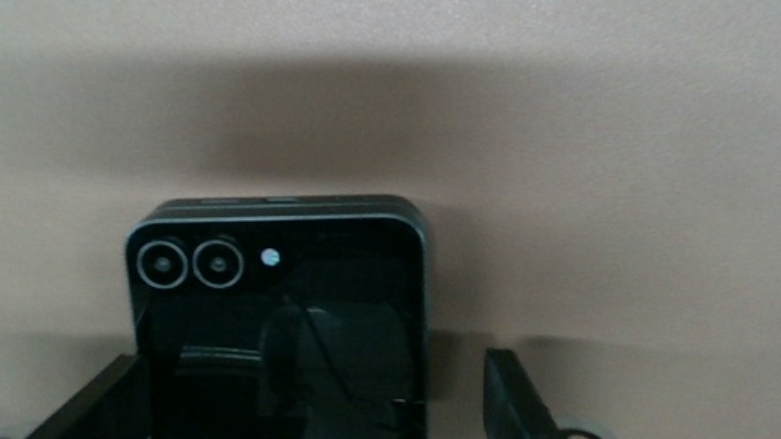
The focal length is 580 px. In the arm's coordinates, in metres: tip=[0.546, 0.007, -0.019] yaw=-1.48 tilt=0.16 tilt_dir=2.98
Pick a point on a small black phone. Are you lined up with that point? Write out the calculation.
Small black phone: pixel (281, 354)
Where the gripper would land: (316, 361)
Error right in the image ≈ -0.005 m
Error up in the image ≈ 0.019 m
Image right, in the arm's axes = (cos(yaw), sin(yaw)) = (cos(-1.48), sin(-1.48)) = (0.091, -0.996)
Image up, in the arm's axes = (-sin(yaw), cos(yaw)) = (0.996, 0.091)
Move = error right · image right + error up · image up = -0.005 · (0.091, -0.996) + 0.019 · (0.996, 0.091) = (0.018, 0.007) m
Goal = tip + move = (0.546, 0.007) + (0.018, 0.007) = (0.564, 0.014) m
Distance to move = √(0.018² + 0.007²) = 0.019 m
Lined up (within 0.02 m)? 0.019 < 0.02, so yes
